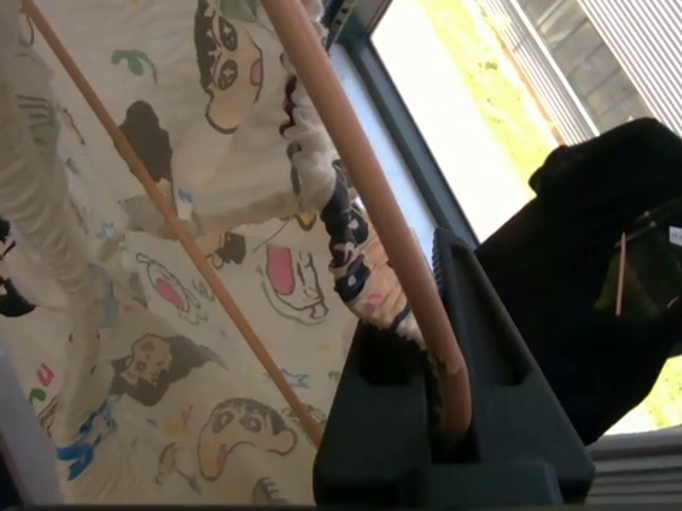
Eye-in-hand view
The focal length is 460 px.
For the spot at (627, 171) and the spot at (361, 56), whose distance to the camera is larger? the spot at (361, 56)
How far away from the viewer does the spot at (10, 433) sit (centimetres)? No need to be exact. 71 centimeters
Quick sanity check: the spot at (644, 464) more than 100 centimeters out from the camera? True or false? false
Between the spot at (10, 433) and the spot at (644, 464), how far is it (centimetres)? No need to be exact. 98 centimeters
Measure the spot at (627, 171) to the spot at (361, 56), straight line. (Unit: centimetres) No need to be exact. 114 centimeters
